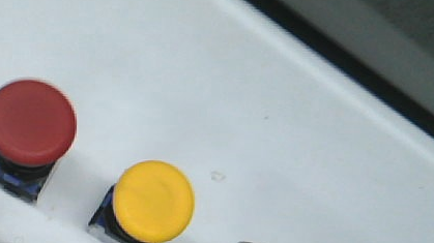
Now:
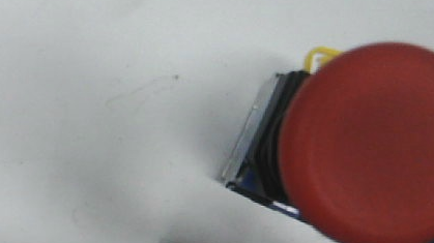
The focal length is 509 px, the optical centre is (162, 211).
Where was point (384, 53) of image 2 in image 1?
[29, 84]
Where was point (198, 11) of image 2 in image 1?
out of view
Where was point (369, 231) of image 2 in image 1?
[18, 151]
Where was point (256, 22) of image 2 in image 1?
hidden
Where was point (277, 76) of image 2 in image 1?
hidden
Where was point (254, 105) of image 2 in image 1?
hidden
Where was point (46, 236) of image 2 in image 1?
out of view
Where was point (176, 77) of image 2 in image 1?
out of view
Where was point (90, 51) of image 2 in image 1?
out of view
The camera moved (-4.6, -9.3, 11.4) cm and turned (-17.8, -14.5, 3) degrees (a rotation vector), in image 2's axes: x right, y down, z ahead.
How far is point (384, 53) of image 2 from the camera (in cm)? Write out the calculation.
Same point in image 1: (29, 84)
Lens distortion: small
With the camera's turn undone = (29, 84) rotated by (17.8, 14.5, -3) degrees = (141, -92)
Parallax in x = 141 - 384 = -243 px
Pixels from centre = 141 - 162 = -21 px
Depth = (focal length * move right - pixels from centre * move ahead) / parallax = (509 * (-4.6) - (-21) * 11.4) / (-243) = (-2341.4 - (-239.4)) / (-243) = -2102 / (-243) = 8.7 cm
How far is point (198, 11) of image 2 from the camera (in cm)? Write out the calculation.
Same point in image 1: out of view, so can't triangulate
Estimated depth ≈ 15.8 cm
